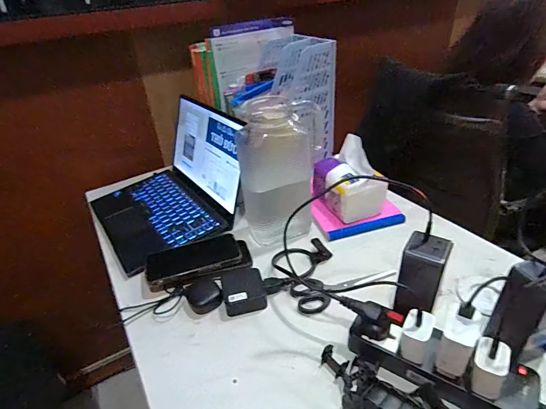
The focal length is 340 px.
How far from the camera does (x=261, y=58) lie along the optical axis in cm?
85.8

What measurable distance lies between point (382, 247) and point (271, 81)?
1.442ft

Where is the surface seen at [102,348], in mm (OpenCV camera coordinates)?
(-617, 521, 1215)

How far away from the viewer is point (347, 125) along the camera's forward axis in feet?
4.520

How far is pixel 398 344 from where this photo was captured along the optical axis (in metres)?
0.426

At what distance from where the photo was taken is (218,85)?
815 millimetres

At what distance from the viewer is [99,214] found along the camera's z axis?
0.793m

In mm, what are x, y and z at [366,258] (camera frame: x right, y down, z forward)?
(166, 96, 614)

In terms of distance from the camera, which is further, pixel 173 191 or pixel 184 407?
pixel 173 191

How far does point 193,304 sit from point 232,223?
0.212 meters

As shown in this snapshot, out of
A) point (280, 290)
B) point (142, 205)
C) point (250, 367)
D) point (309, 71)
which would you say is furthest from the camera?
point (142, 205)

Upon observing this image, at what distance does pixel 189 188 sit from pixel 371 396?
0.628 metres

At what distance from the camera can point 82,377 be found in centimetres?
114.8

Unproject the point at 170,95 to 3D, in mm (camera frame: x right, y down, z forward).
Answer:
(-304, -322, 1001)

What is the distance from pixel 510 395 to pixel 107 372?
1267 millimetres

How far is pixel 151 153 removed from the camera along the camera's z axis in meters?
1.088

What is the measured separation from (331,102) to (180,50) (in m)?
0.479

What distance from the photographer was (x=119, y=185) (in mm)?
915

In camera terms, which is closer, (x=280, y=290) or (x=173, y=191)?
(x=280, y=290)

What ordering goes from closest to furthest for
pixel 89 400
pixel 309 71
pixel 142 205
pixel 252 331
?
pixel 252 331
pixel 309 71
pixel 142 205
pixel 89 400

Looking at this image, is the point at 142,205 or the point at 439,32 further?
the point at 439,32

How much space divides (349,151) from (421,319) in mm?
377

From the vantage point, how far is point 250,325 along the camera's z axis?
0.509 m
